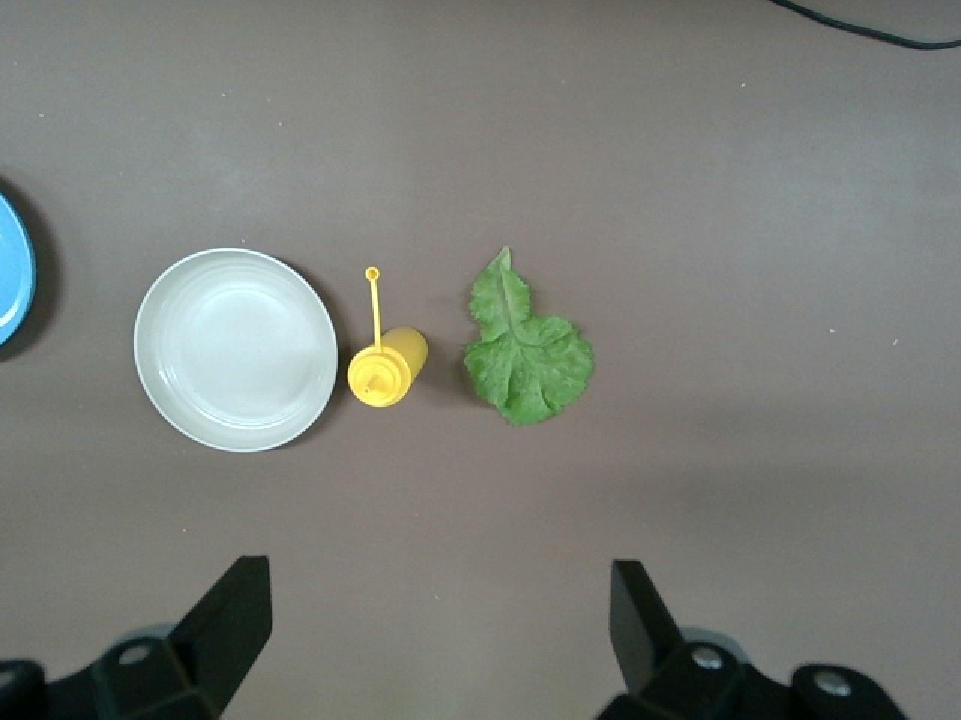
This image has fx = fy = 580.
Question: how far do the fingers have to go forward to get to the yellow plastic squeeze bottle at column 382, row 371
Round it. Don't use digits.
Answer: eleven inches

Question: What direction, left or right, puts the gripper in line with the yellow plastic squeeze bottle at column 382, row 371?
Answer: left

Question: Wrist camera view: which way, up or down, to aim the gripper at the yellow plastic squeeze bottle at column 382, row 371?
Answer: up

